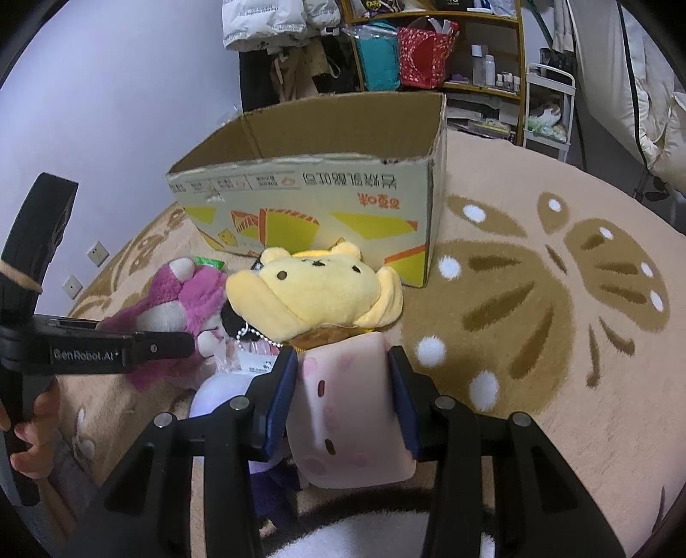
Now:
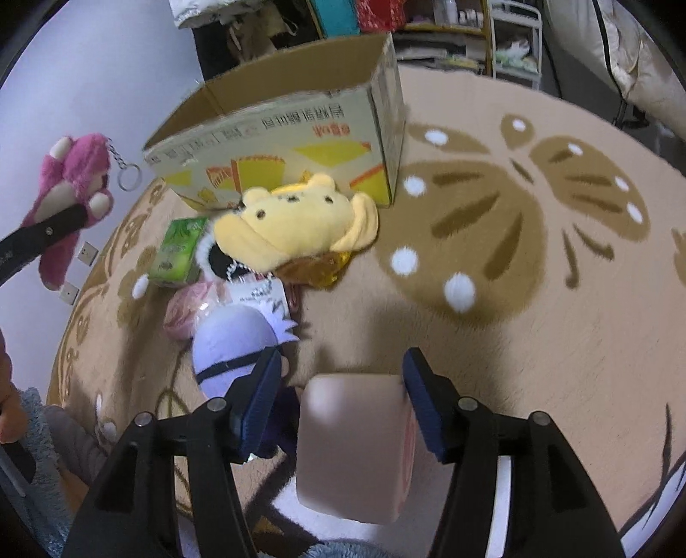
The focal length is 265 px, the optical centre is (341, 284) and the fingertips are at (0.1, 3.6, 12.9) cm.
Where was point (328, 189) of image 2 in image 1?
[355, 259]
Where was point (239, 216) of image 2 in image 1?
[256, 274]
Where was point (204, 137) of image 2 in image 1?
[236, 179]
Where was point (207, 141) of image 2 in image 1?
[238, 183]
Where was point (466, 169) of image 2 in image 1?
[502, 254]
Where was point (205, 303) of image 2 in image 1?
[212, 358]
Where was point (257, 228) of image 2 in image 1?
[277, 290]
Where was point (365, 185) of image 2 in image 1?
[400, 262]
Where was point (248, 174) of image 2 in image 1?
[275, 229]
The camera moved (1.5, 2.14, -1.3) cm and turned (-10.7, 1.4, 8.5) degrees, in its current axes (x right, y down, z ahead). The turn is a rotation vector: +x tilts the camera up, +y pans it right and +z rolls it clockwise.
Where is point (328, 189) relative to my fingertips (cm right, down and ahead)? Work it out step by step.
Same point in image 1: (355, 259)
Lens distortion: too large to triangulate
Depth ≈ 18.4 cm
Right of the camera ≈ -1.0 cm
Down from the camera ≈ -6.9 cm
Offset = (right, down, depth) - fingertips = (-1.0, -6.9, 18.4) - (0.1, 3.6, 12.9) = (-1.1, -10.5, 5.5) cm
Between the fingers? no
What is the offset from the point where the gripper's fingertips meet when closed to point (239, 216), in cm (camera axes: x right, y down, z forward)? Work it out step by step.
Same point in image 1: (256, 274)
Lens distortion: too large to triangulate
Depth ≈ 16.5 cm
Right of the camera ≈ -6.9 cm
Down from the camera ≈ -4.6 cm
Offset = (right, down, depth) - fingertips = (-6.9, -4.6, 16.5) - (0.1, 3.6, 12.9) = (-7.0, -8.2, 3.6) cm
Between the fingers? no
